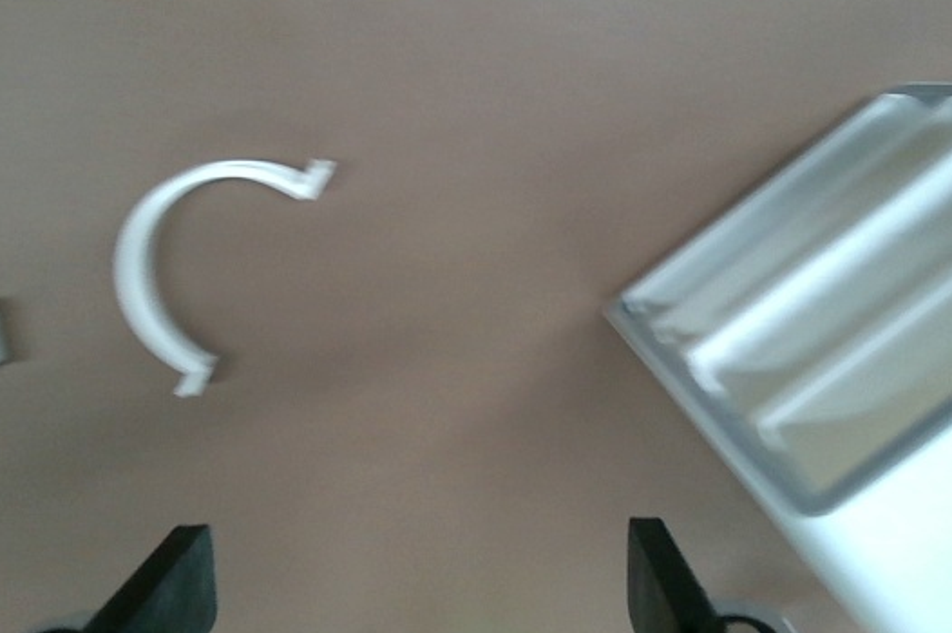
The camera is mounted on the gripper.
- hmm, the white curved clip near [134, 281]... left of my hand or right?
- Hmm, left.
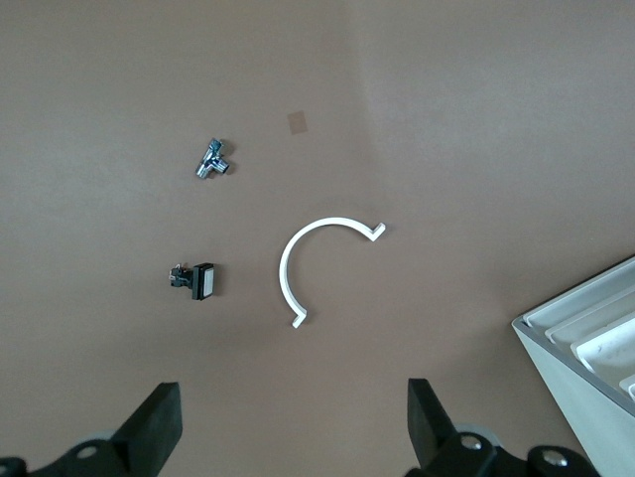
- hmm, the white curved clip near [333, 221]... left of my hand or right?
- Hmm, right.
